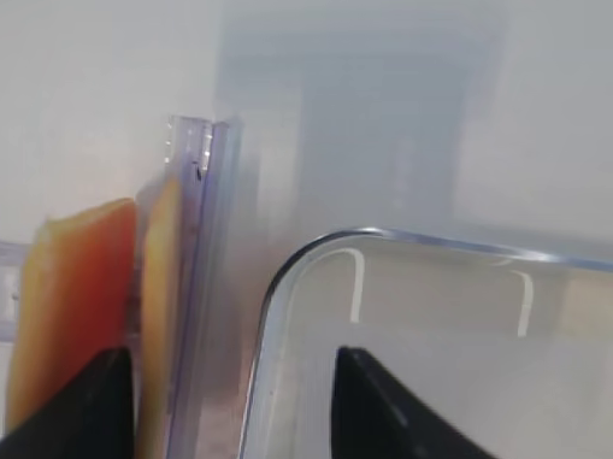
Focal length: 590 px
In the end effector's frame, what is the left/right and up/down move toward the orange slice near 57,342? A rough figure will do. Left by 32 mm / up by 13 mm
